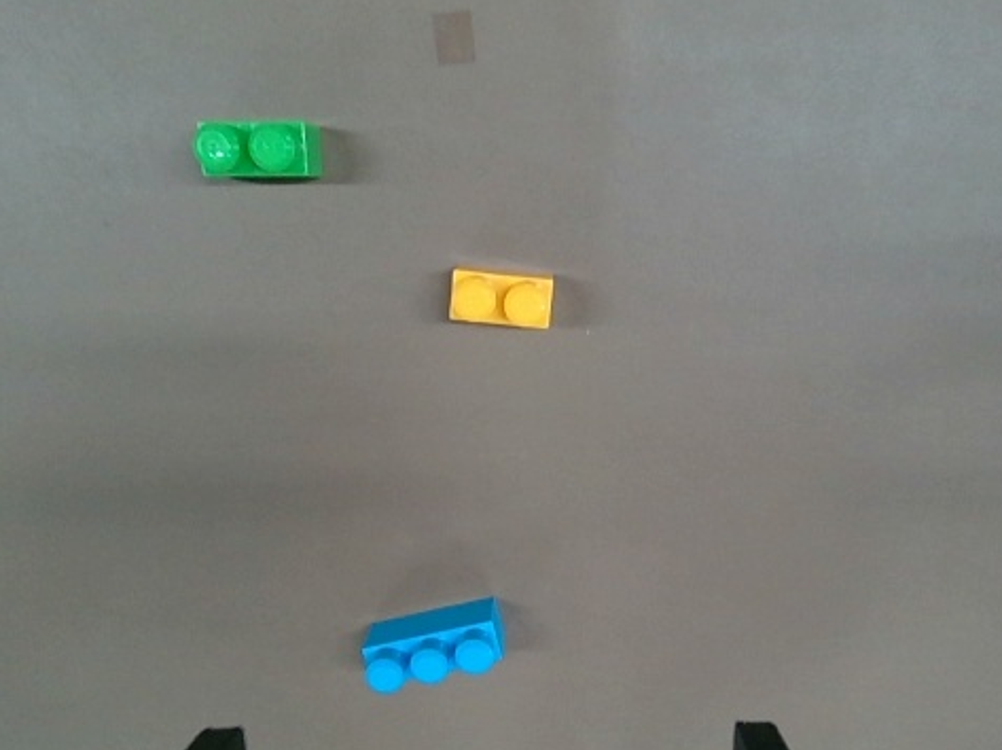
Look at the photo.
Splitting the image down the middle, would the right piece hold more or less of the green brick at 236,149 than the left piece?
less
So that the arms' paths don't cross, which object should the right-hand arm in the image handle, the block at 462,636 or the green brick at 236,149?
the block
